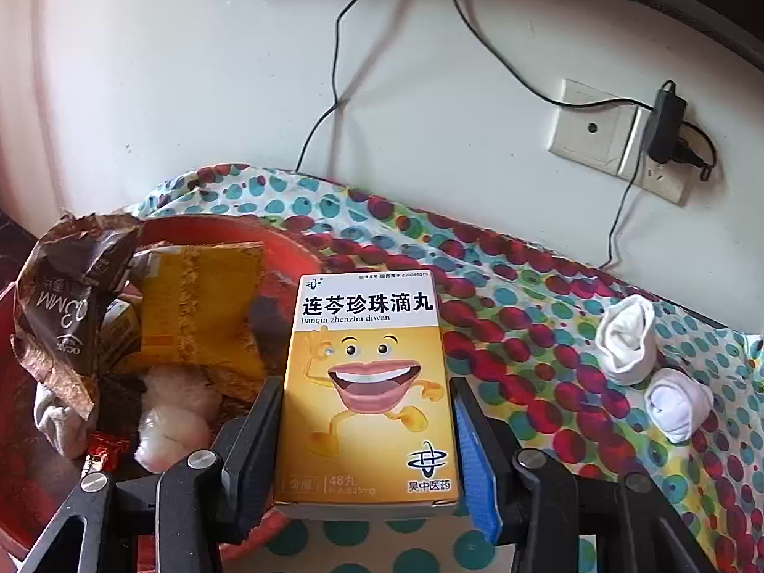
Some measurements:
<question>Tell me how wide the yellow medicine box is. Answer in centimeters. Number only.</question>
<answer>4.8</answer>
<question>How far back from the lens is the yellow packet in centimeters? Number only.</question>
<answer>22.2</answer>
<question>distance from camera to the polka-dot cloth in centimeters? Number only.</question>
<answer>38.5</answer>
